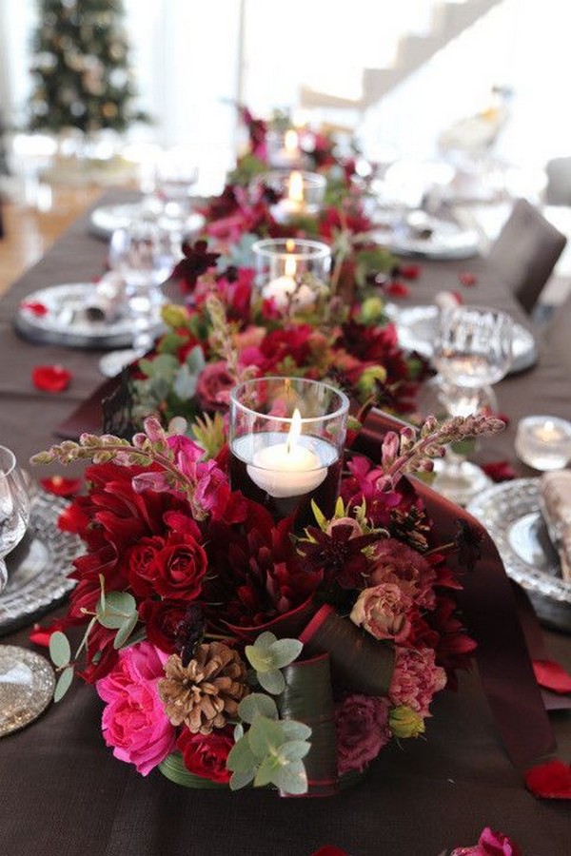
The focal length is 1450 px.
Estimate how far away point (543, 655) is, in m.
1.371
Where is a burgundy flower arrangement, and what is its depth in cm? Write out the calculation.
Location: (259, 614)
Opposite edges: (72, 592), (472, 645)
Size in pixels = sqrt((472 - 72)^2 + (645 - 592)^2) = 403 px
Physical size: about 32.6 cm
Distance from the camera = focal length * physical size / size in pixels = 1450 * 32.6 / 403 = 117.3 cm
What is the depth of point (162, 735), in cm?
116.1
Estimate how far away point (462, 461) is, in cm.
172.6
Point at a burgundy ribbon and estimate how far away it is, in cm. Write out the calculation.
Location: (487, 620)
Opposite edges: (373, 409), (544, 754)
Size in pixels = sqrt((544 - 373)^2 + (754 - 409)^2) = 385 px
Physical size: about 34.2 cm
Distance from the camera = focal length * physical size / size in pixels = 1450 * 34.2 / 385 = 128.8 cm
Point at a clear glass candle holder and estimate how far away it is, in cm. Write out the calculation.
Location: (288, 444)
Opposite edges: (279, 378), (300, 528)
Size in pixels = sqrt((300 - 279)^2 + (528 - 378)^2) = 151 px
Physical size: about 13.0 cm
Distance from the camera = focal length * physical size / size in pixels = 1450 * 13.0 / 151 = 124.8 cm
